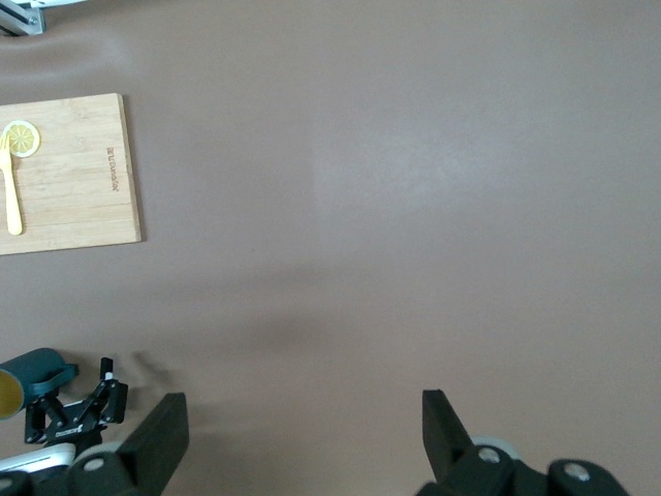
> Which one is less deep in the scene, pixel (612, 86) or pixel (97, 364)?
pixel (612, 86)
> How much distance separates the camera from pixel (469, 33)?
23.7 in
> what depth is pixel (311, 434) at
26.8 in
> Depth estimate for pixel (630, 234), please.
24.3 in
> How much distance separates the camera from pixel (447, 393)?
26.0 in
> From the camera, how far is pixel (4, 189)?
25.3 in
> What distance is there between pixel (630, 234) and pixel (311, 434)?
24.0 in
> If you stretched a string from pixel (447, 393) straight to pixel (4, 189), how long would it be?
31.4 in
